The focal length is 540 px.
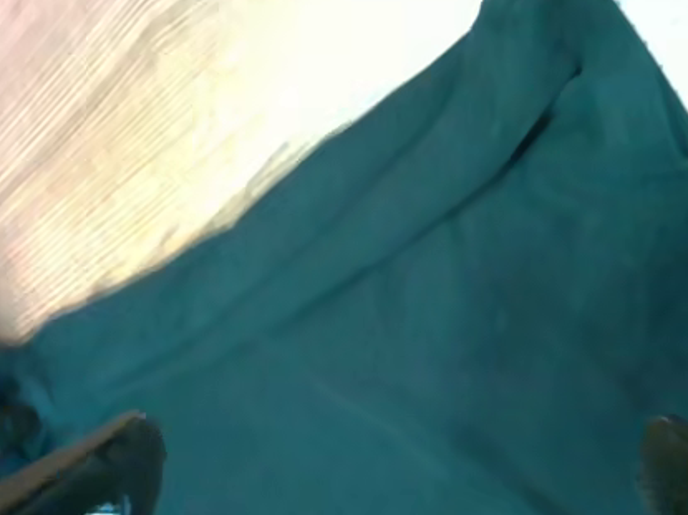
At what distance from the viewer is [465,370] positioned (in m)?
0.243

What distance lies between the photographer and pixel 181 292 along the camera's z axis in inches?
12.59

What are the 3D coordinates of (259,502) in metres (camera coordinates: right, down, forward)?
(-0.046, 0.138, 0.310)

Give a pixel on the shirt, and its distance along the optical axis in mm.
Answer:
[504, 280], 228 mm

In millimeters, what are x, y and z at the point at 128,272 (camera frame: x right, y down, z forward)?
(-129, 9, 340)

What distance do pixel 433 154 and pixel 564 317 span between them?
9.0cm

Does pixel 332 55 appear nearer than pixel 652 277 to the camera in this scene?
No

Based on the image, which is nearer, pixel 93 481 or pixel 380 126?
pixel 93 481

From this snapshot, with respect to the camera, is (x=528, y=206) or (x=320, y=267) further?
(x=320, y=267)

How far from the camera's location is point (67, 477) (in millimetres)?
75

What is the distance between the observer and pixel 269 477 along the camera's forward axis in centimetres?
30.5

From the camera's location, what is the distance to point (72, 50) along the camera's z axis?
0.335 m

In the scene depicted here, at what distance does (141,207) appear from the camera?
12.86 inches

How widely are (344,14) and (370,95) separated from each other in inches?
1.58

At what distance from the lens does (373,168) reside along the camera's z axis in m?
0.252

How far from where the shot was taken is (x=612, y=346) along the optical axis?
211mm

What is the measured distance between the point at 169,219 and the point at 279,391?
11.6 centimetres

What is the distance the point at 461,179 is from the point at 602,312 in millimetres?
81
